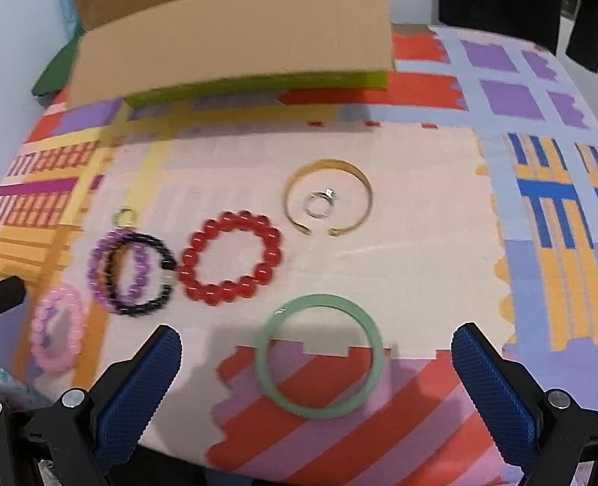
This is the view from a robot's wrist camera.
How far is point (205, 142) from where the picture was taken, in centimeters?
29.6 cm
From this vantage point, how far off is point (481, 58), in centimeters?
31.3 cm
From this vantage point, how far off is point (167, 47), in centimeters?
22.8 cm
Which one is more distant from the lens: point (374, 387) or point (554, 123)?
Point (554, 123)
